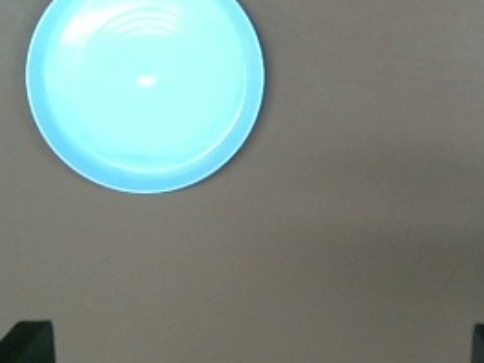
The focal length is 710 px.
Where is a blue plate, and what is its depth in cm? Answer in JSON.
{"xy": [145, 62], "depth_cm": 56.7}
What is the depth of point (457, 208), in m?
0.60
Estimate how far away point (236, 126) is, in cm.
57.1
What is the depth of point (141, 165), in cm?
57.2
